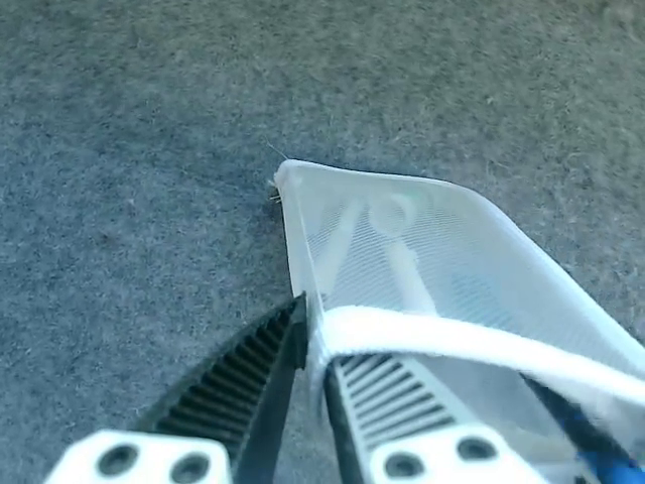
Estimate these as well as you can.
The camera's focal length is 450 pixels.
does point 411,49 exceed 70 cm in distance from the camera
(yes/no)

No

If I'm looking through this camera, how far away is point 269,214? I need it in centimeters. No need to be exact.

30 cm

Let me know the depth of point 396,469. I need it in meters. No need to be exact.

0.07 m

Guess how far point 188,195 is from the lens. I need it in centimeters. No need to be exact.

30 cm

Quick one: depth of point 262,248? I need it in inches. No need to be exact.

11 in

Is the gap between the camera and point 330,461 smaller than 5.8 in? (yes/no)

No

